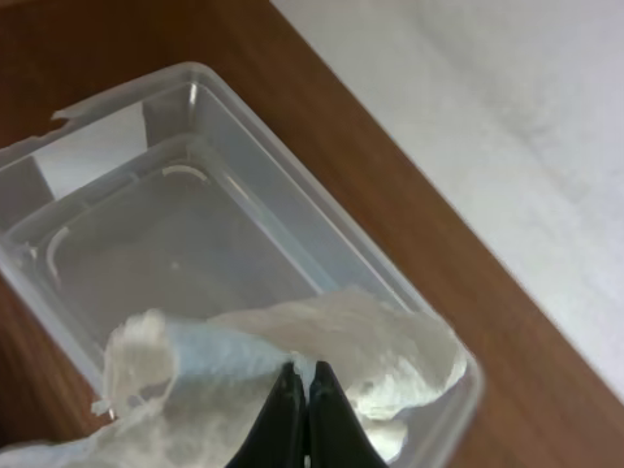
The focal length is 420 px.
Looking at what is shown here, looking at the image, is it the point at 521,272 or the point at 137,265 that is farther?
the point at 521,272

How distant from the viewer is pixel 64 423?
292 millimetres

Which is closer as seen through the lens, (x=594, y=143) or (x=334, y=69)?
(x=594, y=143)

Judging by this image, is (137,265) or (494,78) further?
(494,78)

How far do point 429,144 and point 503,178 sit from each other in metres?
0.086

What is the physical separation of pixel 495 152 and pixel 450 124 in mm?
53

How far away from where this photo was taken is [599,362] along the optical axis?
0.452 m

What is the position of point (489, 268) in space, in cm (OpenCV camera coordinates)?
(19.5, 3.8, 46.2)

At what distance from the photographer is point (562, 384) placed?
435 millimetres

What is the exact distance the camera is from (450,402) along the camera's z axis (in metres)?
0.293

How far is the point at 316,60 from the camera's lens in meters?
0.499

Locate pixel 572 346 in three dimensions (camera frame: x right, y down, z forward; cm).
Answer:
(28.5, 12.3, 45.8)

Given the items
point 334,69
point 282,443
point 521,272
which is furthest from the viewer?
point 334,69

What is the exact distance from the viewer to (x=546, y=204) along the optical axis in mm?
396

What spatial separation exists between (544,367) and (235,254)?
1.106 ft

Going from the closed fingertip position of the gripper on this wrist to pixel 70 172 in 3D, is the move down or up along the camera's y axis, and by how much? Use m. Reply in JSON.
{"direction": "up", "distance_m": 0.080}

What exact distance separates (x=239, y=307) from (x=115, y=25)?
1.053 ft

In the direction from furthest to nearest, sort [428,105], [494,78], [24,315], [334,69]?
[334,69] → [428,105] → [494,78] → [24,315]

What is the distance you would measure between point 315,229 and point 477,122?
0.189 meters

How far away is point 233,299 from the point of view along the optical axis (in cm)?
35.2

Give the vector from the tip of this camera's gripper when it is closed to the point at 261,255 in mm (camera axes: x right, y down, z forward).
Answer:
(-44, -15, 283)

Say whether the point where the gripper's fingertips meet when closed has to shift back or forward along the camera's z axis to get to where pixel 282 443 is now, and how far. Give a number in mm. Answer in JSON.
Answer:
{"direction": "back", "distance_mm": 35}

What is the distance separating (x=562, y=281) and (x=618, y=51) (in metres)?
0.228

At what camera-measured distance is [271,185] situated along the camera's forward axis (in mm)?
368

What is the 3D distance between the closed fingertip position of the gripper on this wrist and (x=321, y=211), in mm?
261

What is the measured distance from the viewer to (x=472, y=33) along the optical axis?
35.7 cm

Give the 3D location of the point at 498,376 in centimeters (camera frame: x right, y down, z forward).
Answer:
(18.4, 14.1, 41.5)
